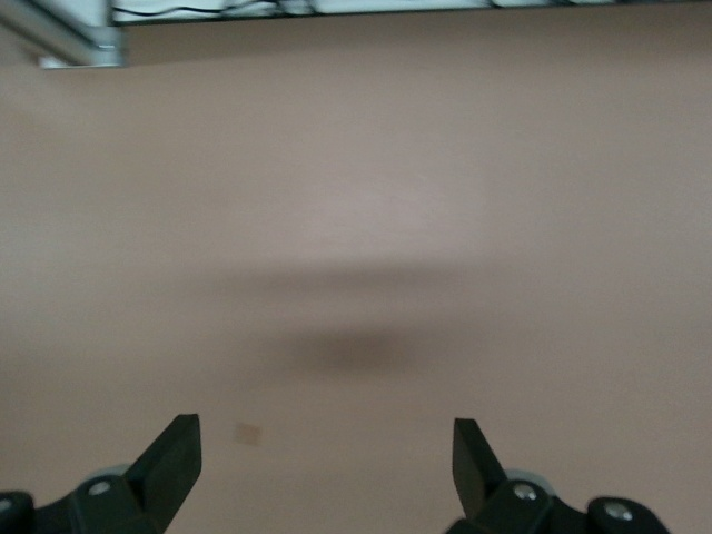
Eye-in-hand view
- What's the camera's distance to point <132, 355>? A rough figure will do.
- Approximately 49 centimeters.
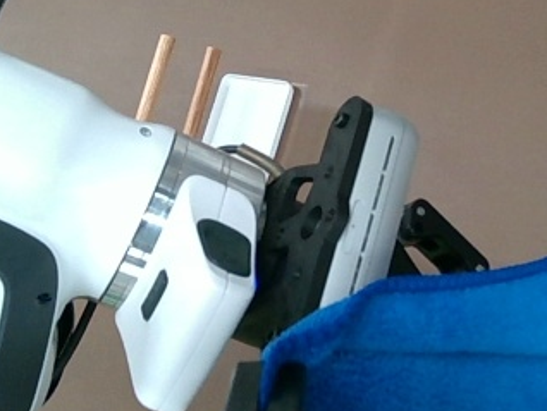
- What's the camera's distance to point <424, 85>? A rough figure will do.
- Approximately 63 centimeters.
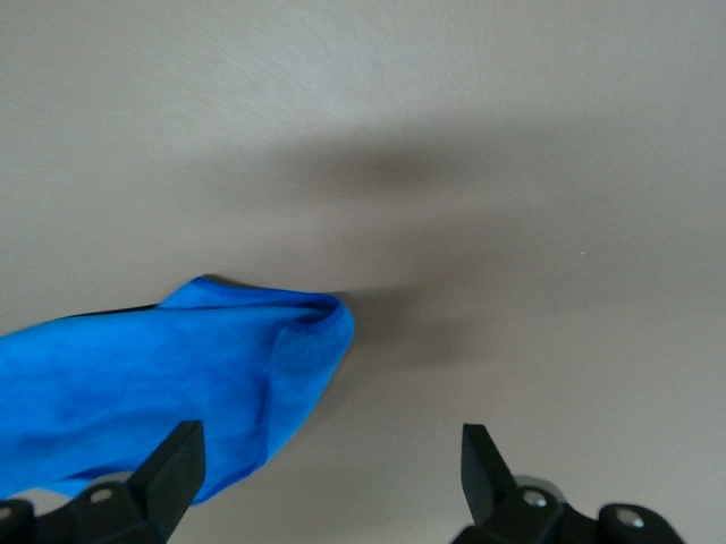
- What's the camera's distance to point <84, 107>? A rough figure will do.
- Approximately 21 centimeters.
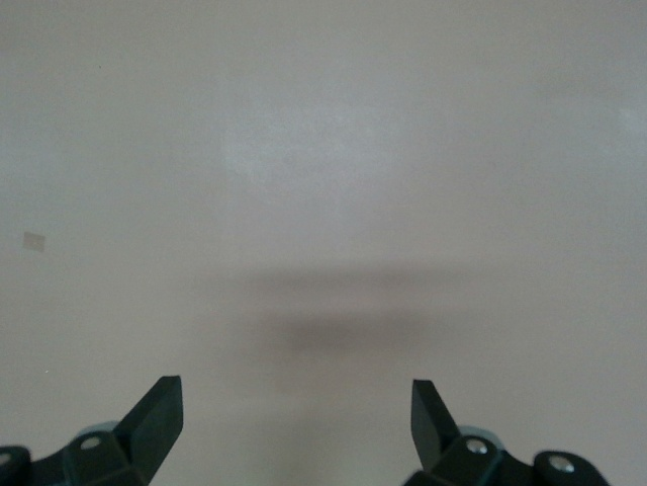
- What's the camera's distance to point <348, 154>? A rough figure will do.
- Approximately 54 centimeters.
